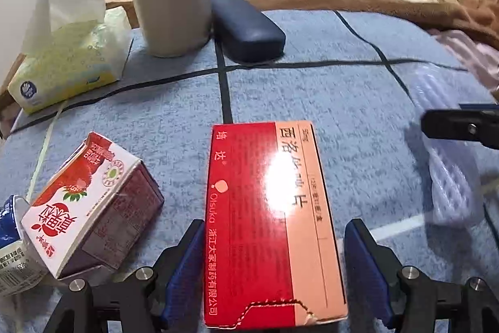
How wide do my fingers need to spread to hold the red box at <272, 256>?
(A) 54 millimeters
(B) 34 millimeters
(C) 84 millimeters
(A)

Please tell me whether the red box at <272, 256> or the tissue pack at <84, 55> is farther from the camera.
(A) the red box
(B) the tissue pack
(B)

